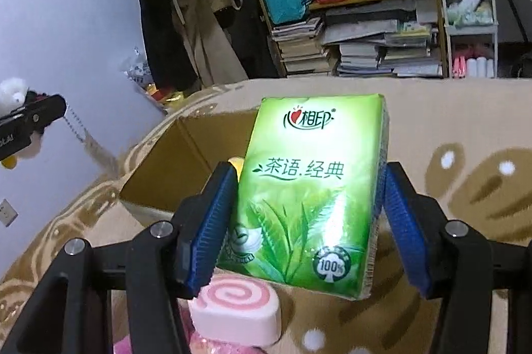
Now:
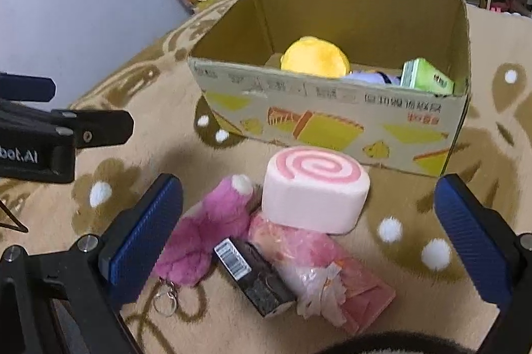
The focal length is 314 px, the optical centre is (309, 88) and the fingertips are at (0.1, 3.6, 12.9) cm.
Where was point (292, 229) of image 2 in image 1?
[221, 343]
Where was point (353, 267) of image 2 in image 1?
out of view
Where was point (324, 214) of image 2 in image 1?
[241, 332]
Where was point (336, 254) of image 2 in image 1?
out of view
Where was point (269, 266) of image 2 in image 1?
out of view
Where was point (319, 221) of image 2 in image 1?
[240, 337]
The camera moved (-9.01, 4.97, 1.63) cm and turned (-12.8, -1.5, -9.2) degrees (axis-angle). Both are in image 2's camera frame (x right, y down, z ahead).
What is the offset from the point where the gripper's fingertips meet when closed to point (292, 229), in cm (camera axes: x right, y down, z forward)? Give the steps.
In image 1: (221, 343)
Lens distortion: too large to triangulate
Depth ≈ 23.1 cm
Right of the camera ≈ -1.4 cm
Down from the camera ≈ 11.2 cm
From the fingertips = (right, down, depth) - fingertips = (-1.4, 11.2, 23.1) - (0.1, 3.6, 12.9) = (-1.5, 7.6, 10.2) cm
Between the fingers? no
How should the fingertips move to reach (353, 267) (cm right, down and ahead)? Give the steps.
In image 1: out of view, so can't triangulate
Depth ≈ 20.4 cm
Right of the camera ≈ 3.3 cm
Down from the camera ≈ 13.4 cm
From the fingertips = (right, down, depth) - fingertips = (3.3, 13.4, 20.4) - (0.1, 3.6, 12.9) = (3.2, 9.8, 7.5) cm
Between the fingers? no
